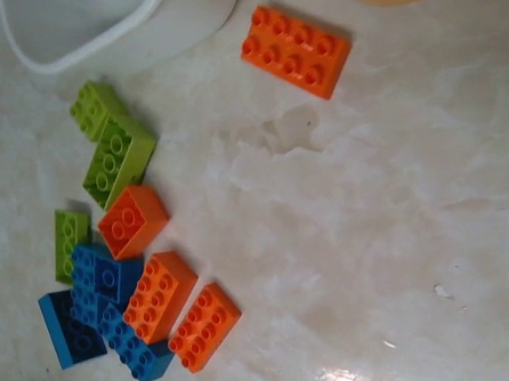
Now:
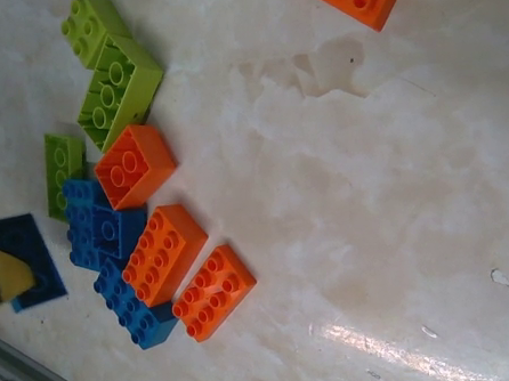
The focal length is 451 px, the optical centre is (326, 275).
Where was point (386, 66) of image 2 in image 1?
[336, 127]
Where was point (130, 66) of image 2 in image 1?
[128, 138]
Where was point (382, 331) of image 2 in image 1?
[351, 347]
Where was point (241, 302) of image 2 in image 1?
[229, 333]
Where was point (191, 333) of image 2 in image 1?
[185, 365]
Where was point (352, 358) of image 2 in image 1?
[327, 374]
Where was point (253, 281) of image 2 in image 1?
[239, 313]
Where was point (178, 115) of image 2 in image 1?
[169, 176]
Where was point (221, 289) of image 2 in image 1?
[211, 322]
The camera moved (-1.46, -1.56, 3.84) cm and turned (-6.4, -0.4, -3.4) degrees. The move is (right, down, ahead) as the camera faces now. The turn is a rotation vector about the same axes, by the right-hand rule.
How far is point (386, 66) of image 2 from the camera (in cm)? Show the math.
Same point in image 1: (336, 127)
Lens distortion: small
Without the rotation = (336, 127) rotated by (6.4, 0.4, 3.4) degrees = (350, 70)
Disparity in x = 350 - 386 = -36 px
Pixels from centre = 350 - 326 = 24 px
Depth = (focal length * move right - pixels from centre * move ahead) / disparity = (451 * (-1.46) - 24 * 3.84) / (-36) = (-658.46 - 92.16) / (-36) = -750.62 / (-36) = 20.9 cm
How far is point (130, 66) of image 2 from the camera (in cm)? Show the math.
Same point in image 1: (128, 138)
Lens distortion: small
Without the rotation = (128, 138) rotated by (6.4, 0.4, 3.4) degrees = (134, 69)
Disparity in x = 134 - 130 = 4 px, too small to triangulate
Estimated depth ~ 26.4 cm
